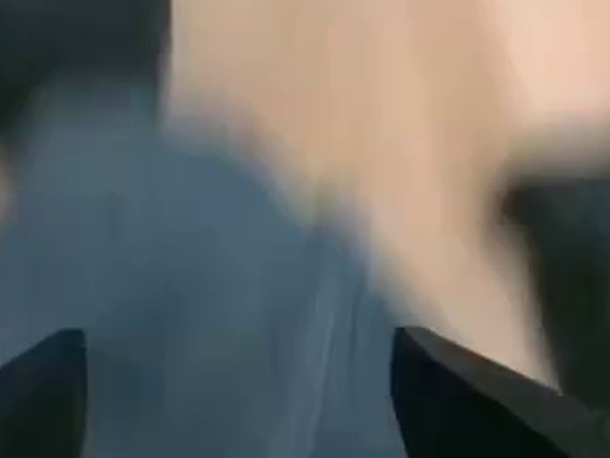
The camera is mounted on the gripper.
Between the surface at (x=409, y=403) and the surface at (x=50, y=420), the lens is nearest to the surface at (x=50, y=420).
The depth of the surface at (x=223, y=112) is 0.332 m.
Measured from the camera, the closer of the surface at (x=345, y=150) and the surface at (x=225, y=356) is the surface at (x=225, y=356).
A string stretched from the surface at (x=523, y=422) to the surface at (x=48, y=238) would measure 0.243 m.
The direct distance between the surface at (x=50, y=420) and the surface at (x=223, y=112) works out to 0.265 m.
